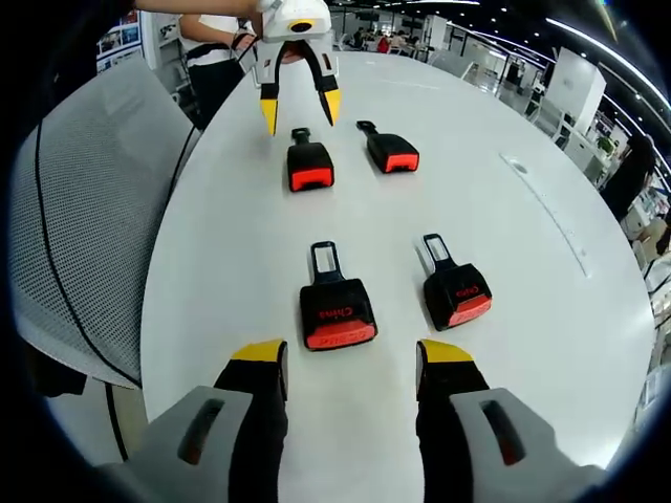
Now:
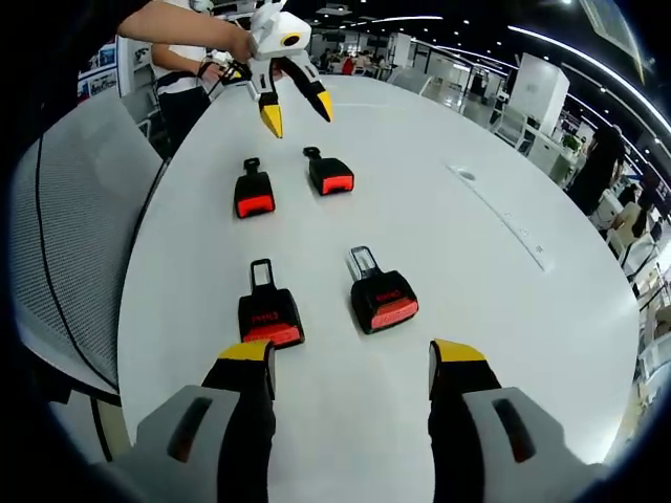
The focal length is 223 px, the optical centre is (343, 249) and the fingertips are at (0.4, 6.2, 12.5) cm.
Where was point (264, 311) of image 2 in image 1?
[335, 306]
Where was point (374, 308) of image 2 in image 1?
[454, 305]
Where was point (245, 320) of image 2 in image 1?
[310, 315]
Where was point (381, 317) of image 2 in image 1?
[460, 314]
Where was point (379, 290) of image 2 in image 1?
[458, 285]
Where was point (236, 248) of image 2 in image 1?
[290, 227]
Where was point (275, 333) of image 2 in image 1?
[348, 332]
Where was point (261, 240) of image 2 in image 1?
[319, 218]
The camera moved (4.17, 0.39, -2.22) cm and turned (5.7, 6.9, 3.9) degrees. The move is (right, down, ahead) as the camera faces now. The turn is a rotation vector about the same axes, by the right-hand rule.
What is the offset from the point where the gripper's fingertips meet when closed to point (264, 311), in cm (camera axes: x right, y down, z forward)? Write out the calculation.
In image 1: (335, 306)
Lens distortion: too large to triangulate
Depth ≈ 16.1 cm
Right of the camera ≈ -6.1 cm
Down from the camera ≈ 4.8 cm
From the fingertips = (right, down, depth) - fingertips = (-6.1, 4.8, 16.1) - (0.4, 6.2, 12.5) = (-6.5, -1.4, 3.6) cm
Between the fingers? no
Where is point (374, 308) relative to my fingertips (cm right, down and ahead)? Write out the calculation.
In image 1: (454, 305)
Lens distortion: too large to triangulate
Depth ≈ 17.4 cm
Right of the camera = (x - centre x) · depth / focal length = (374 - 343) · 17.4 / 223 = 2.4 cm
Down from the camera = (y - centre y) · depth / focal length = (308 - 249) · 17.4 / 223 = 4.6 cm
From the fingertips = (right, down, depth) - fingertips = (2.4, 4.6, 17.4) - (0.4, 6.2, 12.5) = (2.0, -1.6, 4.9) cm
Between the fingers? no
